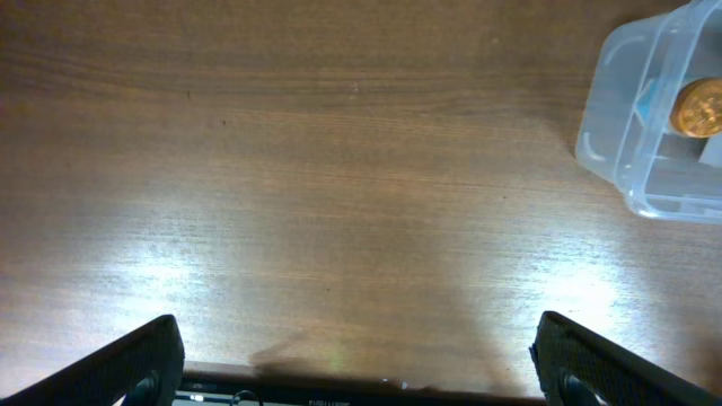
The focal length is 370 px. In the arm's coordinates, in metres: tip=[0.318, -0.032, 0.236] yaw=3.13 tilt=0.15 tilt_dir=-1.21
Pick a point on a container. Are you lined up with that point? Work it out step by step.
Container: at (662, 50)
Spot straight below the gripper: (376, 157)
Offset right in the picture ~ 0.170 m
Offset up in the picture ~ 0.083 m
Picture right, in the arm's axes = (cos(yaw), sin(yaw)) = (cos(3.13), sin(3.13)) = (-1.000, 0.012)
Picture up, in the arm's axes = (-sin(yaw), cos(yaw)) = (-0.012, -1.000)
Move = offset right * picture right + offset up * picture up = 0.170 * (-1.000, 0.012) + 0.083 * (-0.012, -1.000) = (-0.171, -0.081) m
Target = tip + move = (0.318, -0.032) + (-0.171, -0.081) = (0.147, -0.113) m
Length of the move = sqrt((-0.171)**2 + (-0.081)**2) = 0.189 m
Lined up (within 0.02 m)? 0.189 >= 0.02, so no
